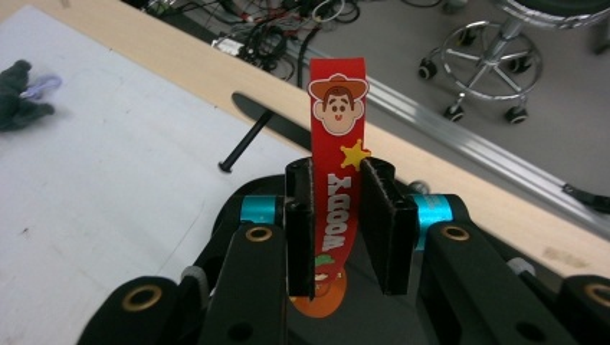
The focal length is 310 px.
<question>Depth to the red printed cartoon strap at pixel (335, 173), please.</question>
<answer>11.3 cm</answer>
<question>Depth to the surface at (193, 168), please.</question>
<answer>37.6 cm</answer>
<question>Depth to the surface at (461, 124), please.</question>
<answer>107.1 cm</answer>
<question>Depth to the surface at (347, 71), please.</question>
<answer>9.7 cm</answer>
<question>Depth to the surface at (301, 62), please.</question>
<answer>119.8 cm</answer>
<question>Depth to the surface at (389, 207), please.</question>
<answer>7.9 cm</answer>
